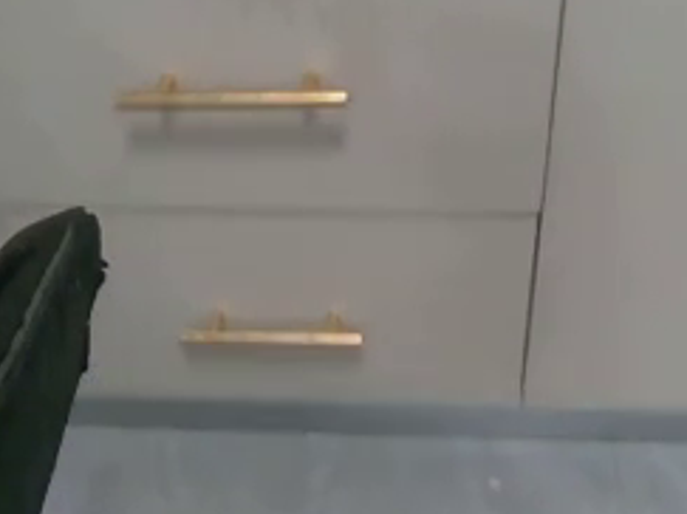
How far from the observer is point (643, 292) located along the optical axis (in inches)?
28.38

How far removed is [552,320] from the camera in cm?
75.1

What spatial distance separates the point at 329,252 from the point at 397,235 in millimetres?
56

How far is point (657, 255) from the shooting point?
0.69 metres

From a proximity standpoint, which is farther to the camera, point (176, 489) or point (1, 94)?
point (176, 489)

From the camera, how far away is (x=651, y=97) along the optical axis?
0.60 metres

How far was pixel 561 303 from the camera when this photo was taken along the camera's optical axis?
73.4 centimetres

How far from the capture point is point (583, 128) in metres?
0.62

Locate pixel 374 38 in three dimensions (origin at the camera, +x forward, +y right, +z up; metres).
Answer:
(0.584, 0.021, 0.138)

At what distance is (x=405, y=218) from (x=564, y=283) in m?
0.14

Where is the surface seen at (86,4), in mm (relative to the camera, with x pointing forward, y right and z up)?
(584, -159, 158)

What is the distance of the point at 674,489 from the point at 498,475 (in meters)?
0.16

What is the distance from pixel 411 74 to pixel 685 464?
0.48m

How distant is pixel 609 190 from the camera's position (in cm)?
65.4

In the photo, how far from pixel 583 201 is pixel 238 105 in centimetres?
25.5

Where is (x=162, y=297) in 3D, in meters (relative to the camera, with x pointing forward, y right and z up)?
(0.767, -0.147, -0.034)

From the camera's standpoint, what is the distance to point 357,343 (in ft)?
2.50

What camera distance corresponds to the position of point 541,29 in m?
0.57

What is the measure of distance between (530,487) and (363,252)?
0.954 ft
